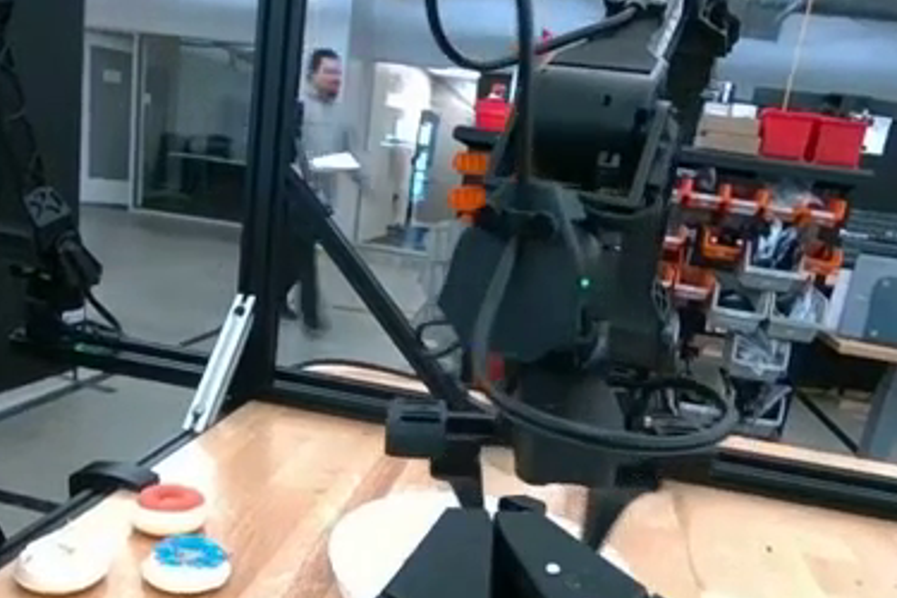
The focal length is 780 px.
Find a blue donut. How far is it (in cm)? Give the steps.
Position in the image: (187, 553)
Edges: (154, 551), (223, 551)
Apparent size = 223 − 154 = 69 px
Physical size ≈ 3.9 cm
Distance from the camera = focal length × physical size ÷ apparent size = 780 × 3.9 ÷ 69 = 44.1 cm
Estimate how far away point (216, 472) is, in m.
0.60
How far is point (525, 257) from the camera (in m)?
0.32
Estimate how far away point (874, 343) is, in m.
2.04
